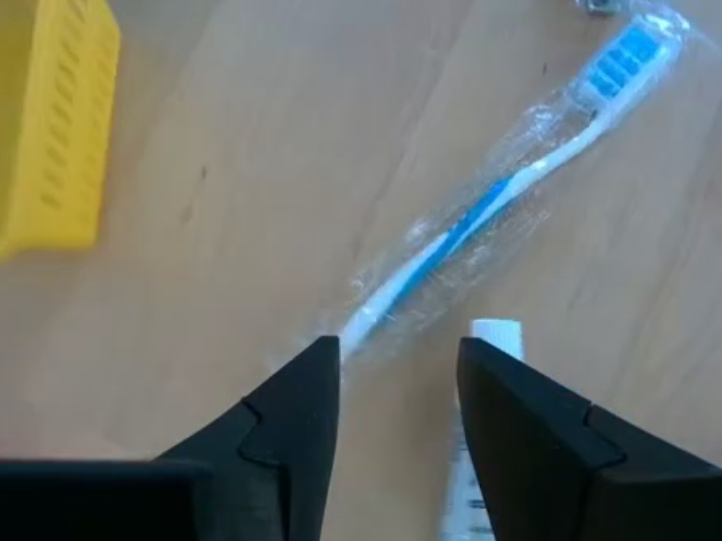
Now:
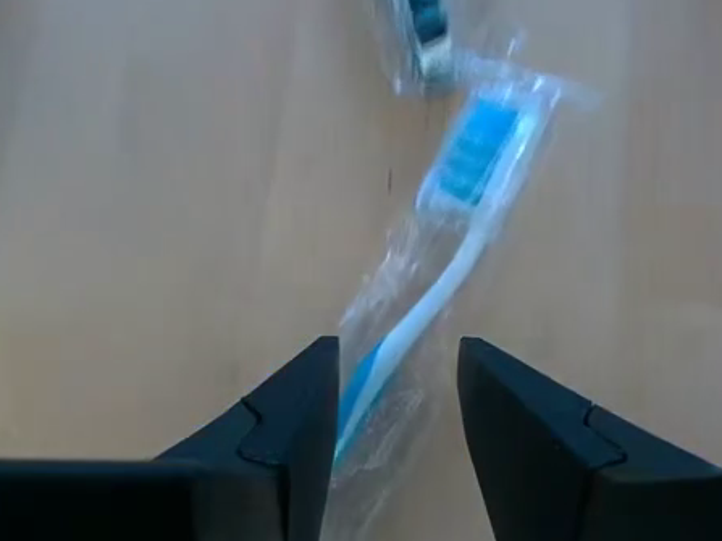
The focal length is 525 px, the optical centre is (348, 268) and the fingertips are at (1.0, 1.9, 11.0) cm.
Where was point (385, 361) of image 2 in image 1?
[514, 188]
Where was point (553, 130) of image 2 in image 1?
[682, 62]
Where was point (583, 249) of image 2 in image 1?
[674, 152]
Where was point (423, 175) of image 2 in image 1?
[576, 69]
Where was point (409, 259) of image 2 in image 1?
[548, 125]
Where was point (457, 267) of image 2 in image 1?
[581, 139]
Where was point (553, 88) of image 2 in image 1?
[690, 33]
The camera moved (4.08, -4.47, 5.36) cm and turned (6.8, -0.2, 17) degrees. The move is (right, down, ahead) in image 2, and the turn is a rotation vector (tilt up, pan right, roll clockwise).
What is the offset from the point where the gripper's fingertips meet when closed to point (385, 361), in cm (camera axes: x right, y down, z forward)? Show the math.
Same point in image 1: (514, 188)
Lens distortion: small
With the camera's turn undone = (514, 188) rotated by (-6.8, 0.2, -17) degrees = (492, 206)
Parallax in y = 206 - 361 = -155 px
Pixels from centre = 206 - 268 = -62 px
Depth = (focal length * move down - pixels from centre * move ahead) / parallax = (525 * (-4.47) - (-62) * 5.36) / (-155) = (-2346.75 - (-332.32)) / (-155) = -2014.43 / (-155) = 13.0 cm
Right of the camera = (x - centre x) * depth / focal length = (385 - 348) * 13.0 / 525 = 0.9 cm
Down from the camera = (y - centre y) * depth / focal length = (361 - 268) * 13.0 / 525 = 2.3 cm
From the fingertips = (right, down, depth) - fingertips = (0.9, 2.3, 13.0) - (1.0, 1.9, 11.0) = (-0.1, 0.4, 2.0) cm
Between the fingers? no
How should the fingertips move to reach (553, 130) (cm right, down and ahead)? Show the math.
Same point in image 1: (682, 62)
Lens distortion: small
With the camera's turn undone = (682, 62) rotated by (-6.8, 0.2, -17) degrees = (606, 47)
Parallax in y = 47 - 130 = -83 px
Pixels from centre = 47 - 268 = -221 px
Depth = (focal length * move down - pixels from centre * move ahead) / parallax = (525 * (-4.47) - (-221) * 5.36) / (-83) = (-2346.75 - (-1184.56)) / (-83) = -1162.19 / (-83) = 14.0 cm
Right of the camera = (x - centre x) * depth / focal length = (553 - 348) * 14.0 / 525 = 5.5 cm
Down from the camera = (y - centre y) * depth / focal length = (130 - 268) * 14.0 / 525 = -3.7 cm
From the fingertips = (right, down, depth) - fingertips = (5.5, -3.7, 14.0) - (1.0, 1.9, 11.0) = (4.5, -5.6, 3.0) cm
Between the fingers? no
